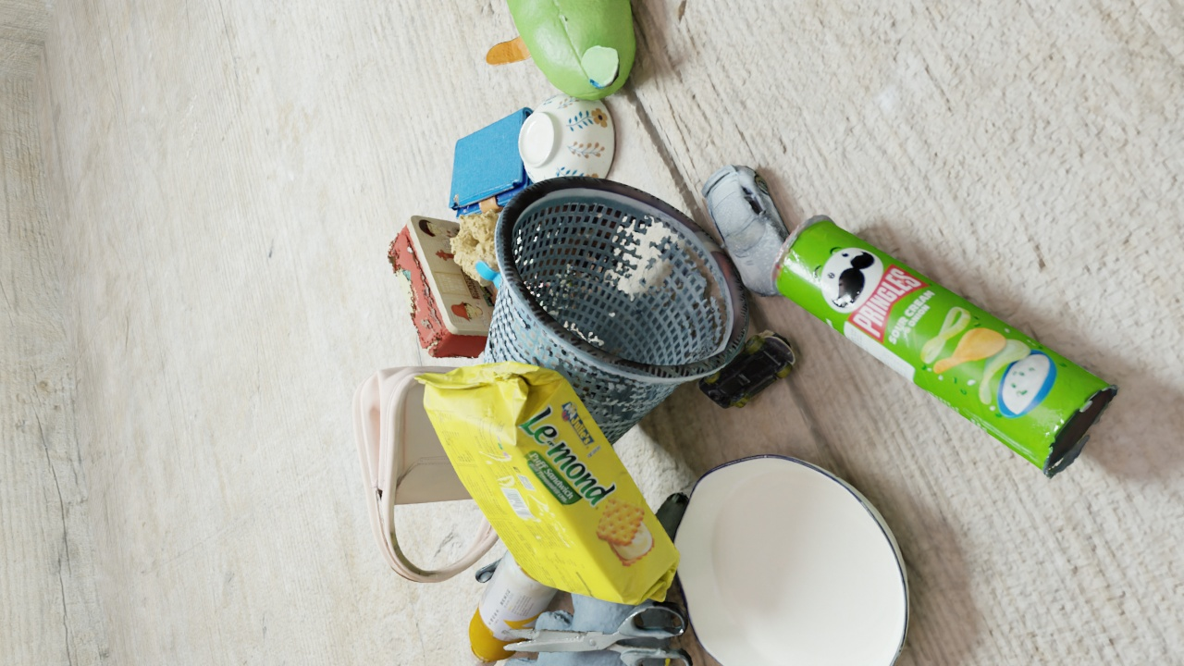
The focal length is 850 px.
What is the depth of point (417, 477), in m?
0.86
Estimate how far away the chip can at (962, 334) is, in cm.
59.6
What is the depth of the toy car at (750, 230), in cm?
72.6
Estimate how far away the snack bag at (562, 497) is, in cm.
70.9
